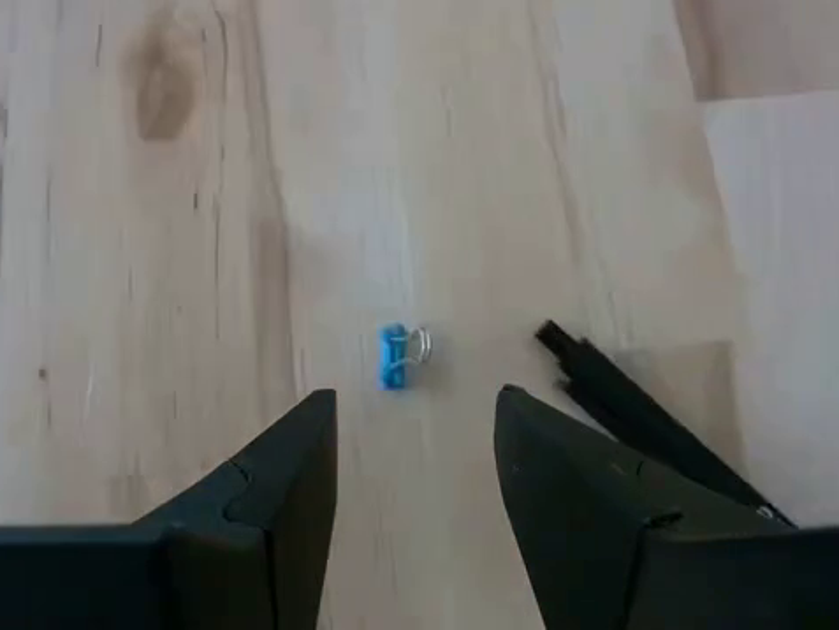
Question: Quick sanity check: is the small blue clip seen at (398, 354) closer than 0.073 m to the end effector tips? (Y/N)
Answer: Y

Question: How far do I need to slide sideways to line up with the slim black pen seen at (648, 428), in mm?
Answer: Right: 58 mm

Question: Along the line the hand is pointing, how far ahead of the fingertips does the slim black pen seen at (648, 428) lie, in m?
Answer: Approx. 0.027 m

